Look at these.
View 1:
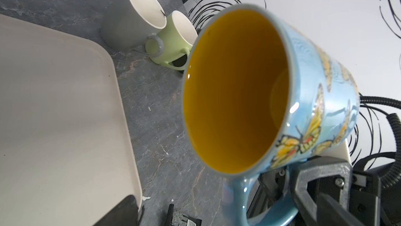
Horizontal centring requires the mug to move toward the right.
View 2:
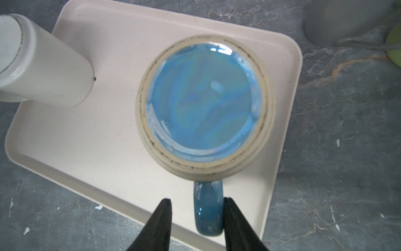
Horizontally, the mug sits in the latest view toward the left.
